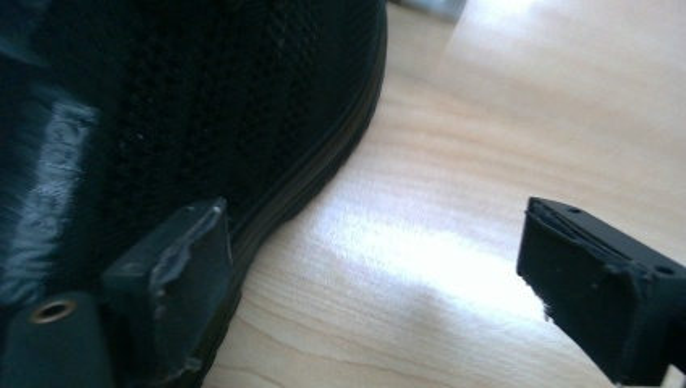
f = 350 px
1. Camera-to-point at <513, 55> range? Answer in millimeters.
Around 190mm
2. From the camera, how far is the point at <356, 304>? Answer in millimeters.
Around 137mm
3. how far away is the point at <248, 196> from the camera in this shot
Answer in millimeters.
Around 107mm
